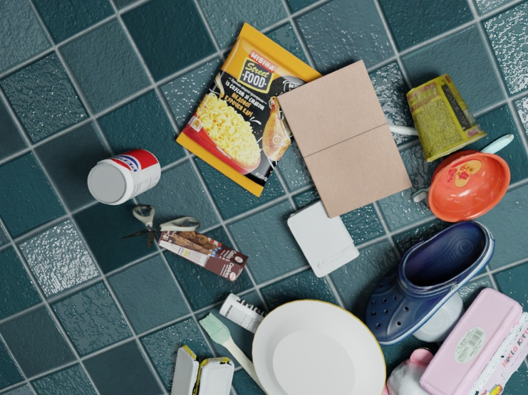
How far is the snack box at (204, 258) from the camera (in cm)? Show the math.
Opposite edges: (161, 231), (242, 270)
True span ≈ 15.1 cm
Span in the image = √((242 - 161)² + (270 - 231)²) = 90 px
Focal length ≈ 650 px
Depth = focal length × true span / span in the image = 650 × 15.1 / 90 = 109.1 cm
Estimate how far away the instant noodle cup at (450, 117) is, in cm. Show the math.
Opposite edges: (425, 82), (456, 150)
True span ≈ 11.1 cm
Span in the image = √((456 - 425)² + (150 - 82)²) = 75 px
Depth = focal length × true span / span in the image = 650 × 11.1 / 75 = 96.2 cm
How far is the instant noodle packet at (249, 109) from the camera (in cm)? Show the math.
Opposite edges: (285, 49), (216, 168)
True span ≈ 21.9 cm
Span in the image = √((285 - 216)² + (168 - 49)²) = 138 px
Depth = focal length × true span / span in the image = 650 × 21.9 / 138 = 103.2 cm
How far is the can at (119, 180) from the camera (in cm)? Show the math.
Opposite edges: (89, 192), (157, 158)
True span ≈ 12.0 cm
Span in the image = √((157 - 89)² + (192 - 158)²) = 76 px
Depth = focal length × true span / span in the image = 650 × 12.0 / 76 = 102.6 cm
